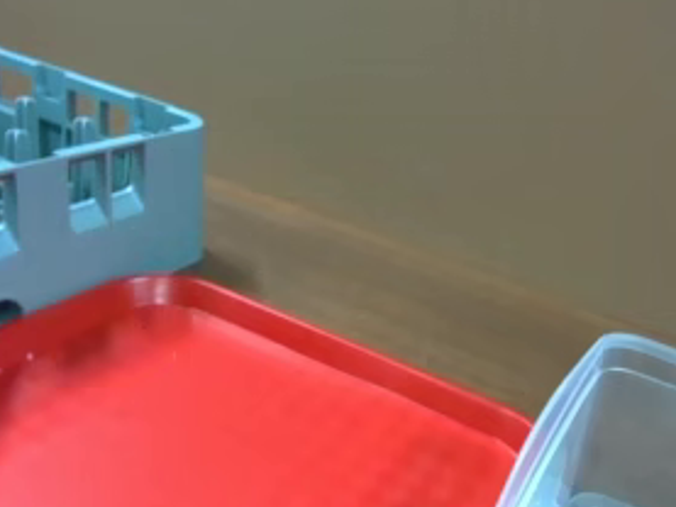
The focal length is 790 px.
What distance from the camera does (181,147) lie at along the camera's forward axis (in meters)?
0.54

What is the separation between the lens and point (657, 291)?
1.868 feet

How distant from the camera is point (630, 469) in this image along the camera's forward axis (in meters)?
0.36

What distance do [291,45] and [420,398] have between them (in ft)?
1.14

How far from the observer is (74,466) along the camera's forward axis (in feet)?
1.23

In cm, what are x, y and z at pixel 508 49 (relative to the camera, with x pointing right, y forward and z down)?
(12.7, 57.8, -15.0)

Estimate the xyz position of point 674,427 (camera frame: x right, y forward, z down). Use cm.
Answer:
(15.1, 33.6, 7.8)

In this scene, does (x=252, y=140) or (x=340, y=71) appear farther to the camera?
(x=252, y=140)

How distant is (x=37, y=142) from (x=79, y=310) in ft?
0.68

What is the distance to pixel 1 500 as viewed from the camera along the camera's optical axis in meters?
0.35

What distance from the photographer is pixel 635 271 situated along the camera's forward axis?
575 millimetres

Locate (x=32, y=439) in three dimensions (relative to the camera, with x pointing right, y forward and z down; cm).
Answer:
(-14.1, 38.8, 8.8)

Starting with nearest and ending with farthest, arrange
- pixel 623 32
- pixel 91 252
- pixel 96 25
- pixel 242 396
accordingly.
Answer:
pixel 242 396
pixel 91 252
pixel 623 32
pixel 96 25

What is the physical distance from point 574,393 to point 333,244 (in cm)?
37.4

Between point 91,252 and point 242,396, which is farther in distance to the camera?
point 91,252

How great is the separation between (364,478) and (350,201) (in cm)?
33.8

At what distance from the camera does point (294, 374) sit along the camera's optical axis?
46.6cm

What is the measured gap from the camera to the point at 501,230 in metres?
0.62

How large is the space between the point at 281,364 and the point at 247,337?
0.111ft

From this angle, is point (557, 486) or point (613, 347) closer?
point (557, 486)

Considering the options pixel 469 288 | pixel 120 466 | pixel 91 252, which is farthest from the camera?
pixel 469 288

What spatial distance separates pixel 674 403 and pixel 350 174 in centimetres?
39.8

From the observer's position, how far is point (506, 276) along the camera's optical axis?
2.073 ft
